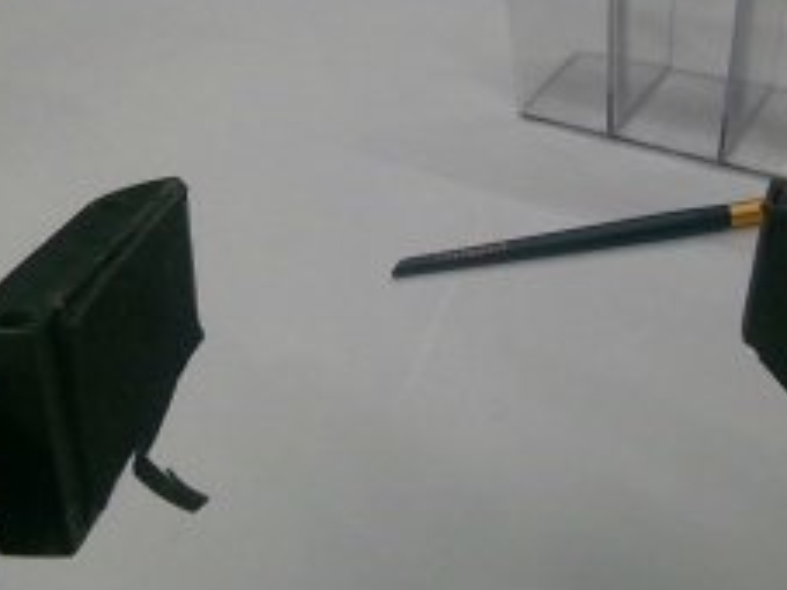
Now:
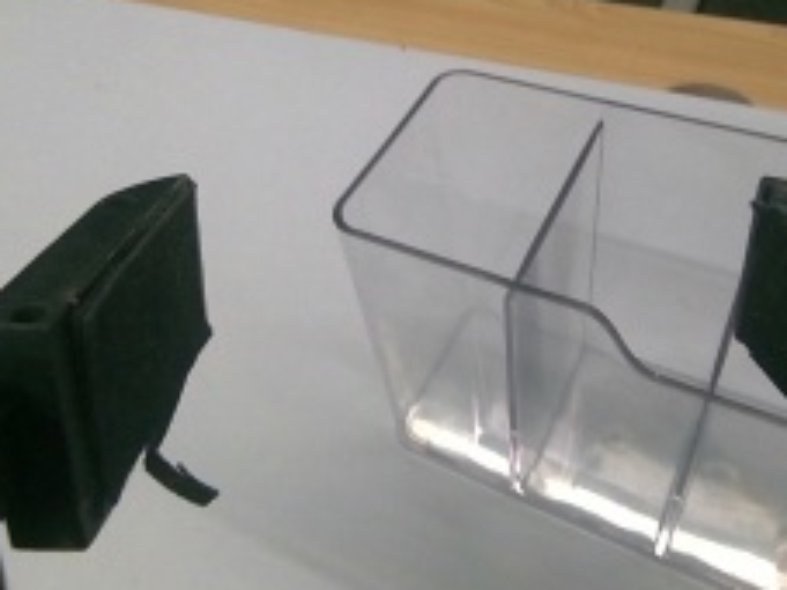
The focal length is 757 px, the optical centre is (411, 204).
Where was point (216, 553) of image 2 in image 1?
[377, 172]
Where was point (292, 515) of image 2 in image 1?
[435, 153]
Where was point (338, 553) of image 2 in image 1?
[469, 170]
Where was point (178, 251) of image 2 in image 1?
on the gripper
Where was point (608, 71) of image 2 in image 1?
out of view
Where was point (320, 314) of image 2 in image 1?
[459, 60]
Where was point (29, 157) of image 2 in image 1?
out of view
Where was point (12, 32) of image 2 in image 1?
out of view
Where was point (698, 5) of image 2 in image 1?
out of view
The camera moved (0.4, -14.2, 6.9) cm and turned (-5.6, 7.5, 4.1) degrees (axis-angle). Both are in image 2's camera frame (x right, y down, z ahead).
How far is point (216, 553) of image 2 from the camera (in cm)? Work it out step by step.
Same point in image 1: (377, 172)
Lens distortion: small
Without the rotation = (377, 172) rotated by (5.6, -7.5, -4.1) degrees = (271, 102)
Shift in y = 102 − 553 = -451 px
Pixels from centre = 102 − 204 = -102 px
Depth = (focal length × move down − pixels from centre × move ahead) ÷ shift = (757 × (-14.2) − (-102) × 6.9) ÷ (-451) = (-10749.4 − (-703.8)) ÷ (-451) = -10045.6 ÷ (-451) = 22.3 cm
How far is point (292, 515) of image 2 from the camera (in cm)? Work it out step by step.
Same point in image 1: (435, 153)
Lens distortion: small
Without the rotation = (435, 153) rotated by (5.6, -7.5, -4.1) degrees = (329, 79)
Shift in y = 79 − 515 = -436 px
Pixels from centre = 79 − 204 = -125 px
Depth = (focal length × move down − pixels from centre × move ahead) ÷ shift = (757 × (-14.2) − (-125) × 6.9) ÷ (-436) = (-10749.4 − (-862.5)) ÷ (-436) = -9886.9 ÷ (-436) = 22.7 cm
